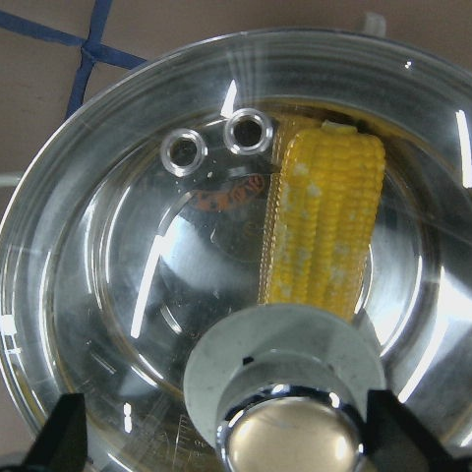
sideways + vertical offset from gripper axis to the knob seen at column 284, row 393
Answer:
right by 0.017 m and up by 0.012 m
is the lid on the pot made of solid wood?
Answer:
no, it's see-through
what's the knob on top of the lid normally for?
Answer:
lifting the lid
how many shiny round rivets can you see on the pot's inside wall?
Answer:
there are two shiny round rivets.
